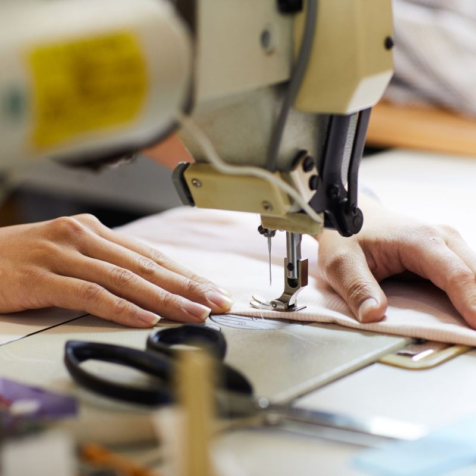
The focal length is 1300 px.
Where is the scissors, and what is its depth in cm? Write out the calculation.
Position in the image: (225, 392)
Edge pixels: (67, 345), (421, 434)
Span in the image = sqrt((421 - 67)^2 + (434 - 345)^2) = 365 px
Actual span ≈ 17.0 cm
Depth = focal length * actual span / span in the image = 1300 * 17.0 / 365 = 60.5 cm
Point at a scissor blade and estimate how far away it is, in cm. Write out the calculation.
Position in the image: (350, 423)
Edge pixels: (268, 410), (425, 434)
Span in the image = sqrt((425 - 268)^2 + (434 - 410)^2) = 159 px
Actual span ≈ 7.3 cm
Depth = focal length * actual span / span in the image = 1300 * 7.3 / 159 = 59.7 cm
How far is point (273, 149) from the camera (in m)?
0.66
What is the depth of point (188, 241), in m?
0.90
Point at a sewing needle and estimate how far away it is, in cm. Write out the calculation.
Position in the image: (269, 257)
Edge pixels: (269, 236), (270, 286)
Span in the image = sqrt((270 - 269)^2 + (286 - 236)^2) = 50 px
Actual span ≈ 2.8 cm
Depth = focal length * actual span / span in the image = 1300 * 2.8 / 50 = 72.8 cm
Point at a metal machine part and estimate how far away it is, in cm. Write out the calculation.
Position in the image: (290, 279)
Edge pixels: (278, 310), (301, 235)
Span in the image = sqrt((301 - 278)^2 + (310 - 235)^2) = 78 px
Actual span ≈ 4.4 cm
Depth = focal length * actual span / span in the image = 1300 * 4.4 / 78 = 73.3 cm
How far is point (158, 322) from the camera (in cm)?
74.2
